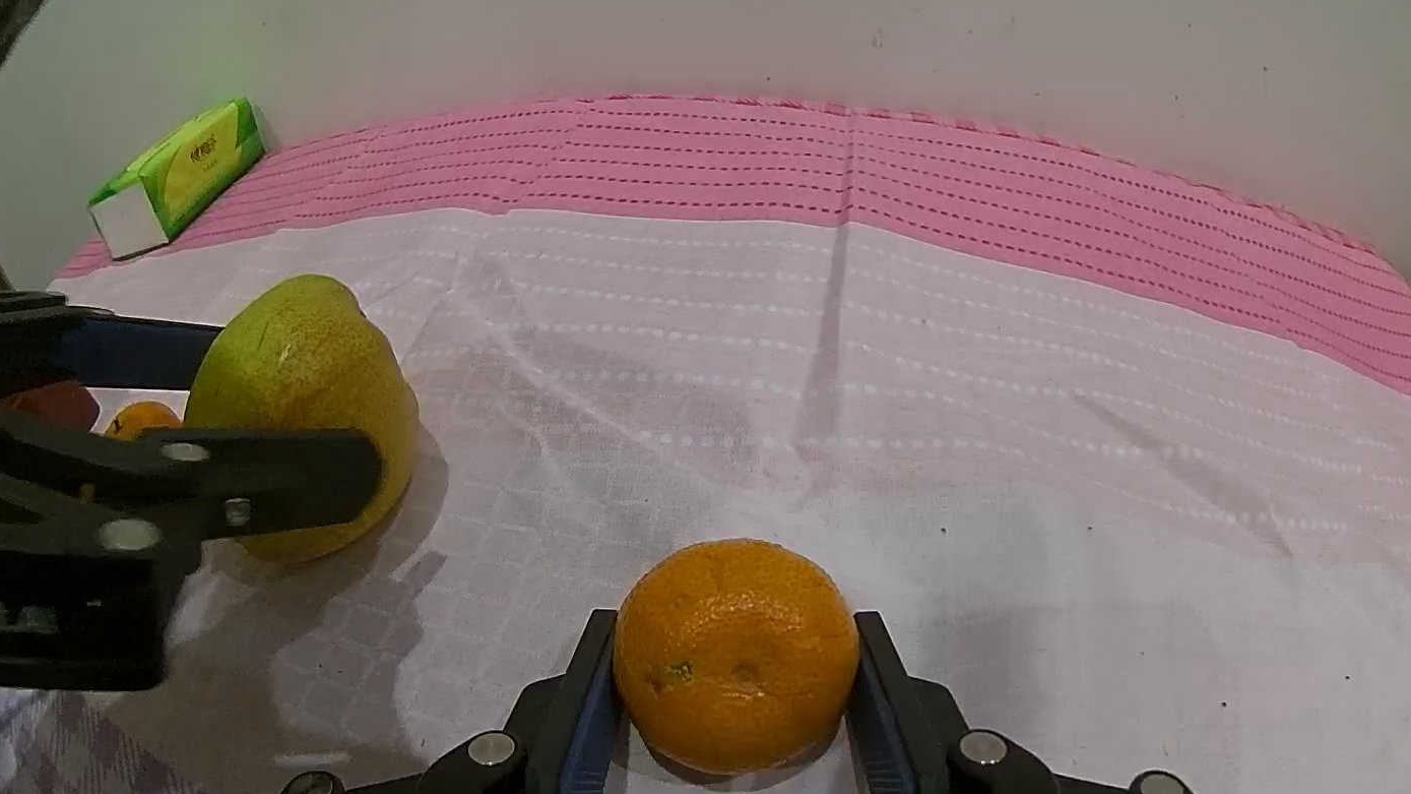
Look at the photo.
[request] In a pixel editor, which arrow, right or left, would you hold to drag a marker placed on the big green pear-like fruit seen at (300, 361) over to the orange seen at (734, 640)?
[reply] right
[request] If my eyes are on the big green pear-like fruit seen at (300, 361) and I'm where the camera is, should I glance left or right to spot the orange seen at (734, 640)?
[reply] right
